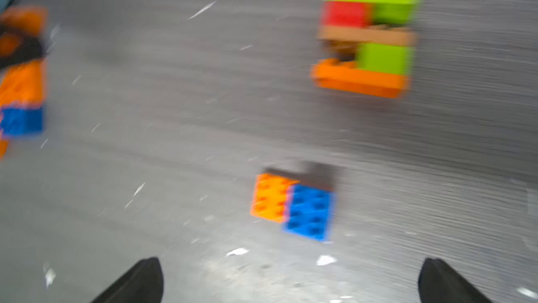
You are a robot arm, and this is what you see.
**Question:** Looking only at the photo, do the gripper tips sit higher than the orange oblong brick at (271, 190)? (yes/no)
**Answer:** no

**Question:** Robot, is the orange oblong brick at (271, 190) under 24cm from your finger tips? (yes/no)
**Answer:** yes

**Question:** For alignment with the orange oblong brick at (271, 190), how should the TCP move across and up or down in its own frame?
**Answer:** left by 2.4cm, down by 6.3cm

